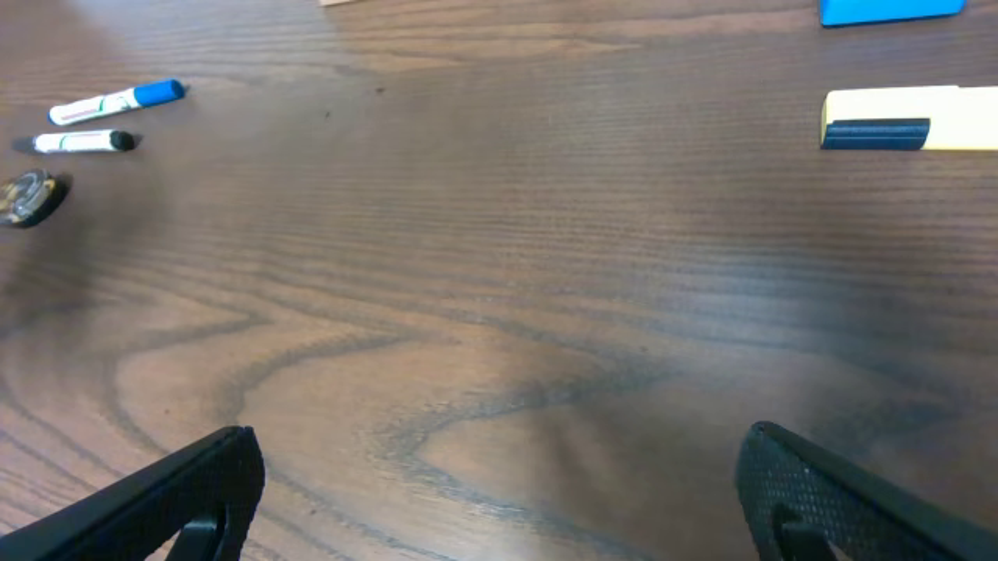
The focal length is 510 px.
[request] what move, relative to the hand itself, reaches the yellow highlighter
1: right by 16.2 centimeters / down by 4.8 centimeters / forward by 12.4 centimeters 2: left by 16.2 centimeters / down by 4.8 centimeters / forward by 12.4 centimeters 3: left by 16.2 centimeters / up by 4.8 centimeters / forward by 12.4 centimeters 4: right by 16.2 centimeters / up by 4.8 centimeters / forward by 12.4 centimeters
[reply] 4
